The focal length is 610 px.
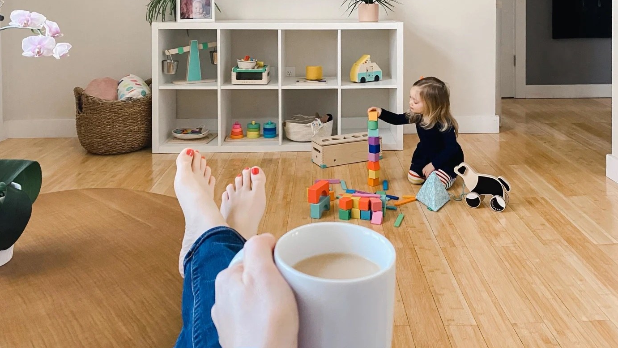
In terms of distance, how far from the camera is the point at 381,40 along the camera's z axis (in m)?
3.77

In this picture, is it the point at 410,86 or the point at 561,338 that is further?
the point at 410,86

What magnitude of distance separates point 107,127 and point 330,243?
2.83 metres

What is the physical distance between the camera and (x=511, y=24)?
5192 mm

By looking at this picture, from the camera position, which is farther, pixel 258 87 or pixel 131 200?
pixel 258 87

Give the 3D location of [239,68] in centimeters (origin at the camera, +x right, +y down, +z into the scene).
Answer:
(-38, -58, 337)

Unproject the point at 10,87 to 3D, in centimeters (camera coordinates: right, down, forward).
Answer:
(-180, -52, 370)

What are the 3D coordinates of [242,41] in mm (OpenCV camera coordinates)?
(-408, -808, 3748)

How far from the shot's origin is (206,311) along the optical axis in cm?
70

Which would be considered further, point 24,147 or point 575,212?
point 24,147

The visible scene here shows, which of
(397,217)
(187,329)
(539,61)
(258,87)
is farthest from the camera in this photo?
(539,61)

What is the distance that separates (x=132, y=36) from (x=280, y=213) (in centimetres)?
195

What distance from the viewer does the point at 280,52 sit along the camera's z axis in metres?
3.28

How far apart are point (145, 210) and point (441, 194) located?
4.53ft

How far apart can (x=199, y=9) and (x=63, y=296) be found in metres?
2.68

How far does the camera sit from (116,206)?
1268 mm

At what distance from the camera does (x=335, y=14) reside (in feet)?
12.2

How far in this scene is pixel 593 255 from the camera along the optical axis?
71.2 inches

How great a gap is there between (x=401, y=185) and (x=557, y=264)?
1009mm

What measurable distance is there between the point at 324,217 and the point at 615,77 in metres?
1.41

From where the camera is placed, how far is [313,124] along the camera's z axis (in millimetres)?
3358

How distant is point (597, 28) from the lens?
5.17m

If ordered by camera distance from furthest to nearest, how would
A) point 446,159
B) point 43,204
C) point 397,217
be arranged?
point 446,159 > point 397,217 > point 43,204
